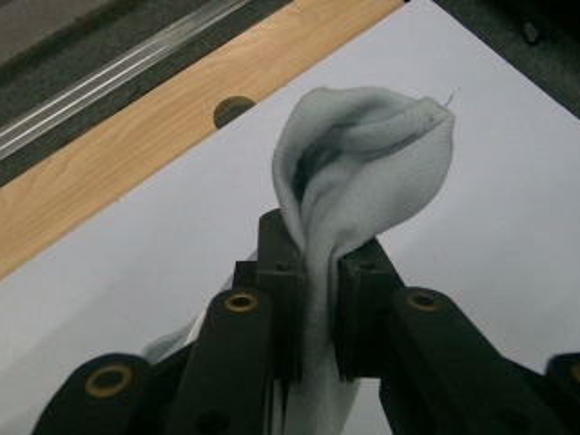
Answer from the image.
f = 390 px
Relative to the camera, is the cloth near (363,171) nearer than the wooden strip near (91,164)?
Answer: yep
From where this photo was taken, how far away is the point at (401,410), in mm?
Answer: 69
what is distance of the point at (484,75) to the camera
Give it in mm.
Answer: 424
Range to the point at (510,180), in mm?
Answer: 380
Out of the point at (531,19) and the point at (537,410), which is closer in?
Answer: point at (537,410)
What's the distance from my viewpoint to the point at (484,251), in mm?
Answer: 354
Quick one: depth of the point at (553,67), in mm?
Answer: 1302
